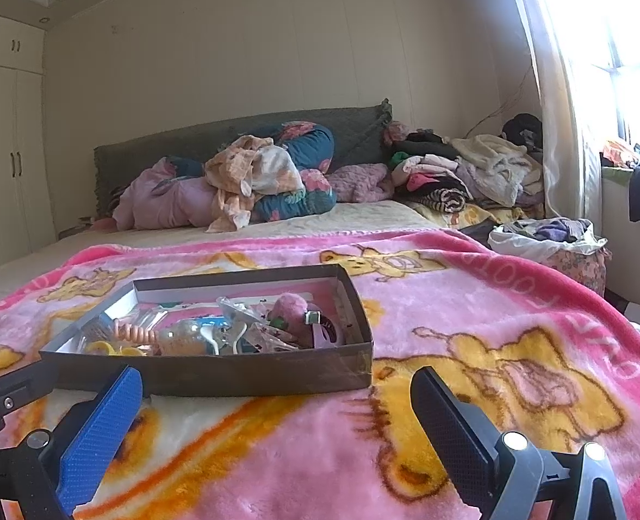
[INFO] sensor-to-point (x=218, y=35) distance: 6.6 feet.
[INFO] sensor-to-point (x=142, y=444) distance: 0.6 feet.
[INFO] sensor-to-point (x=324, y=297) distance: 1.4 feet.
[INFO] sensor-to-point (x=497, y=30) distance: 5.7 feet.
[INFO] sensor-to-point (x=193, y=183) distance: 4.4 feet.
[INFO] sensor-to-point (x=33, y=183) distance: 6.8 feet.
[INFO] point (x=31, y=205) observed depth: 6.7 feet.
